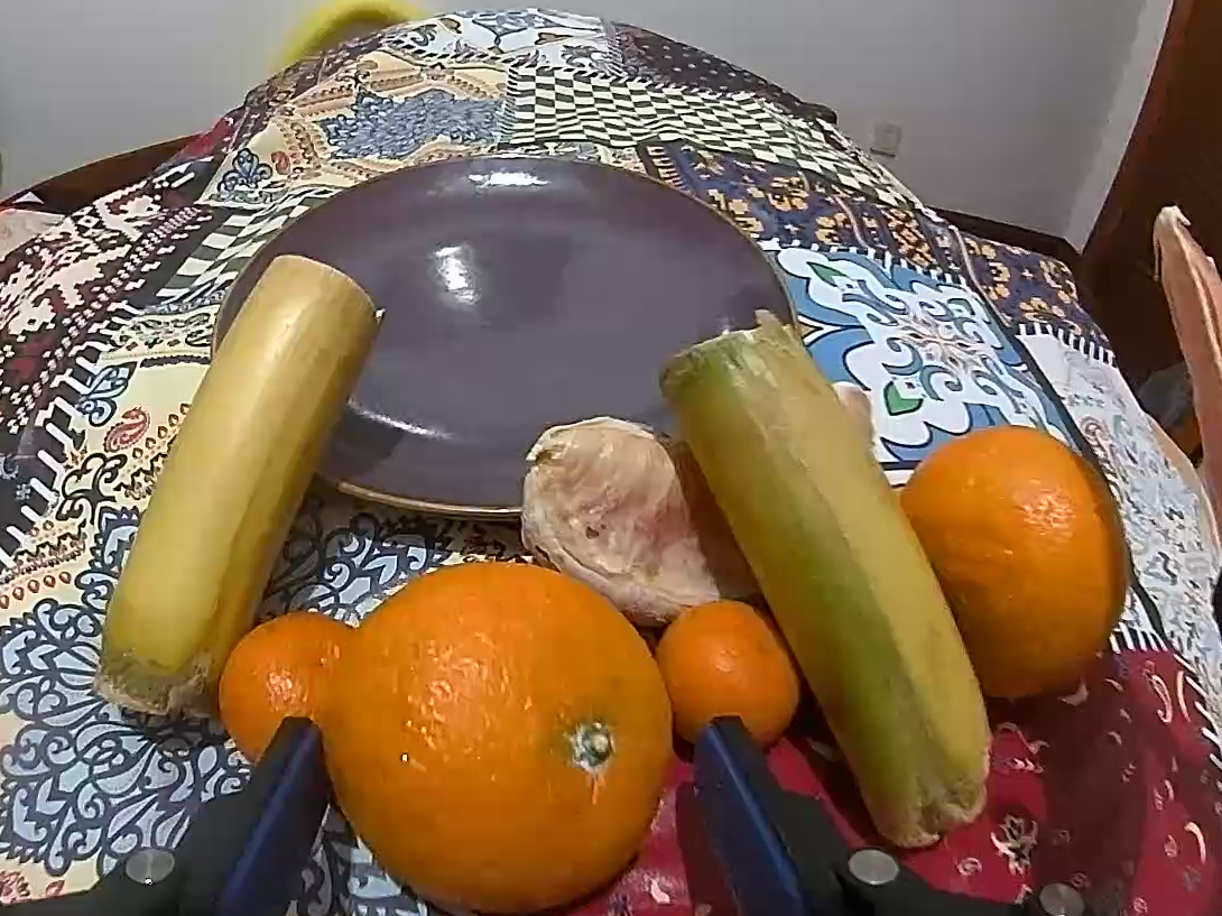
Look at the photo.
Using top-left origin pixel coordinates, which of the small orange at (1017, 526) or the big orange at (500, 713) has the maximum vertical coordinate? The big orange
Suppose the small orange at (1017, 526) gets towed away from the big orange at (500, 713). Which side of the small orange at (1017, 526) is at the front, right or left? Right
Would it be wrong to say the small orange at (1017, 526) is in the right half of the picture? No
